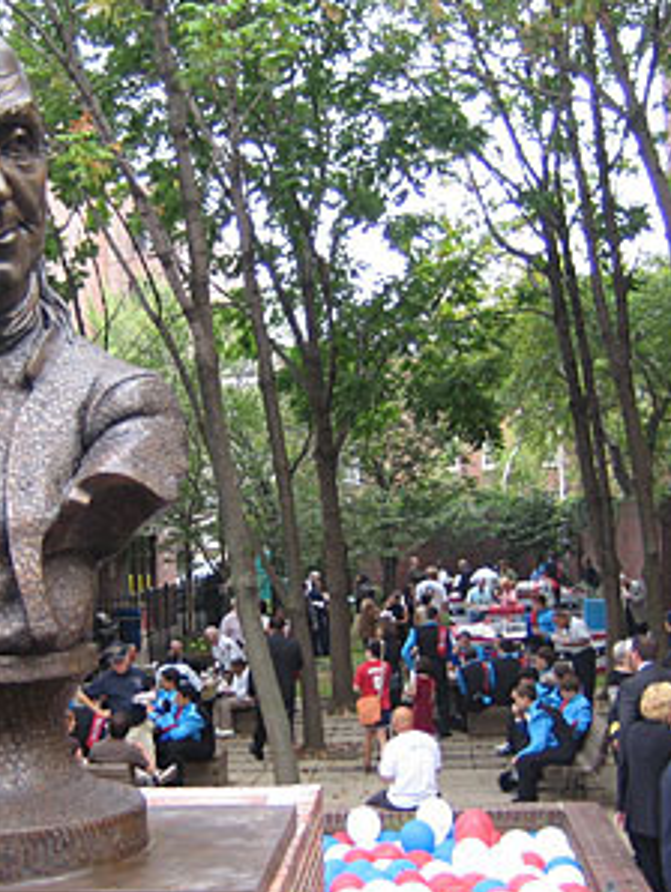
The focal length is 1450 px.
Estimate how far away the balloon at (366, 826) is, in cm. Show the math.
Endpoints: (363, 805), (363, 848)
Physical size ~ 26.5 cm
Size in the image = 848 - 805 = 43 px
Distance = focal length * physical size / size in the image = 1450 * 26.5 / 43 = 893.6 cm
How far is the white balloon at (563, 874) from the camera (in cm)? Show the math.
Endpoints: (546, 875), (582, 872)
Physical size ~ 18.0 cm
Size in the image = sqrt((582 - 546)**2 + (875 - 872)**2) = 36 px
Distance = focal length * physical size / size in the image = 1450 * 18.0 / 36 = 725.0 cm
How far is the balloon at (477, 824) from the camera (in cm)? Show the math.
Endpoints: (453, 831), (500, 831)
Physical size ~ 28.5 cm
Size in the image = 500 - 453 = 47 px
Distance = focal length * physical size / size in the image = 1450 * 28.5 / 47 = 879.3 cm
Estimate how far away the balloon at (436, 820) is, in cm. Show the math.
Endpoints: (423, 801), (450, 833)
Physical size ~ 26.6 cm
Size in the image = sqrt((450 - 423)**2 + (833 - 801)**2) = 42 px
Distance = focal length * physical size / size in the image = 1450 * 26.6 / 42 = 918.3 cm
